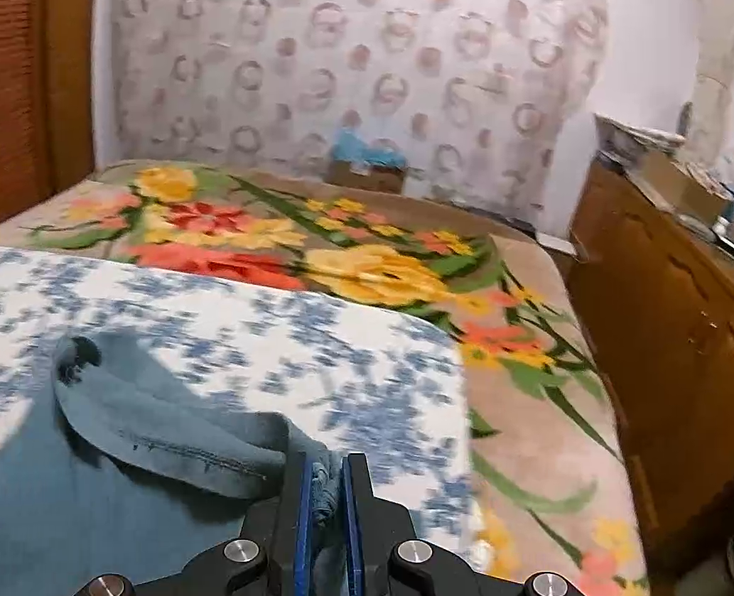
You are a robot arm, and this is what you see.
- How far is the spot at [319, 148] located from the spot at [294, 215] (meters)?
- The distance is about 1.15 metres.
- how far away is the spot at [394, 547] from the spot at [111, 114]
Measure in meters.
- Just about 2.77 metres.
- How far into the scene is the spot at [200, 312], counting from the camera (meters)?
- The depth is 0.33 metres.
